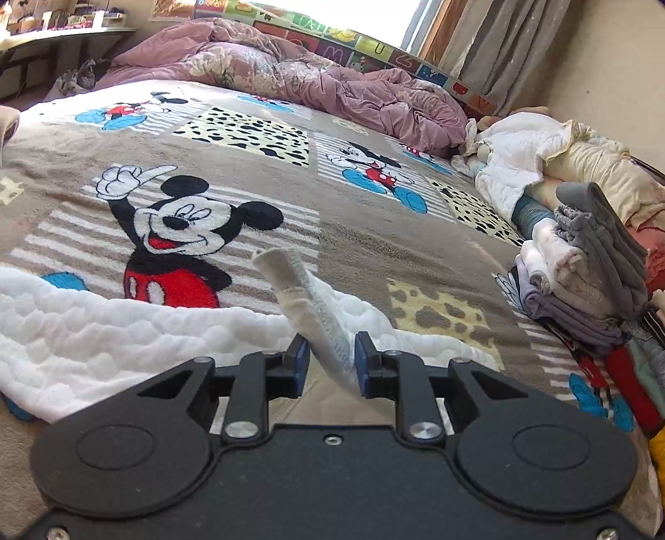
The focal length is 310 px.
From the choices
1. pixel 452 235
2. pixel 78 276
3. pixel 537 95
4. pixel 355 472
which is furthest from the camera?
pixel 537 95

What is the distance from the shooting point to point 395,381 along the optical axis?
91mm

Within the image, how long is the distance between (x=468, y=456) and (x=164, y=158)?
47.1 cm

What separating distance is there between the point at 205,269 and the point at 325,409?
0.153m

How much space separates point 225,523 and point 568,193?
570mm

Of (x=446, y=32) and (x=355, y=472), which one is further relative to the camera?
(x=446, y=32)

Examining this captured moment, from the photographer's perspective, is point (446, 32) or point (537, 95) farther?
point (537, 95)

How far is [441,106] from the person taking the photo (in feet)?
3.892

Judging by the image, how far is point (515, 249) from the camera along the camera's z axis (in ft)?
2.060

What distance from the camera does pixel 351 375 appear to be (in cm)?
13.0

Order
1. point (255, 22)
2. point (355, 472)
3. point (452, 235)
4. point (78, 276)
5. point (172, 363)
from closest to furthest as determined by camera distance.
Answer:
point (355, 472) < point (172, 363) < point (78, 276) < point (452, 235) < point (255, 22)

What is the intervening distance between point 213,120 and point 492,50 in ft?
4.917

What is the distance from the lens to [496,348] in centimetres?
31.6

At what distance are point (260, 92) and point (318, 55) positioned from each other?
1.619ft

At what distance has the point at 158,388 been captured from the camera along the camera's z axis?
0.073 metres

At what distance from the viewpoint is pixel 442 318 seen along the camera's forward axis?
323mm

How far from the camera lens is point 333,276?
0.308m

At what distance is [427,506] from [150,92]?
38.22 inches

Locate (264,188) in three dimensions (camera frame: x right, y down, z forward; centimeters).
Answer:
(-9.4, -10.7, 40.6)

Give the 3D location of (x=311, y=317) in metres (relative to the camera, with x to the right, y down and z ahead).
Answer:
(-0.010, 0.023, 0.139)

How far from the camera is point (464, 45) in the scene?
3.962ft

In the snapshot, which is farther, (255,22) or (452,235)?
(255,22)

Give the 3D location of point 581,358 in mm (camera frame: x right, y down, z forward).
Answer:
(420, 155, 384)
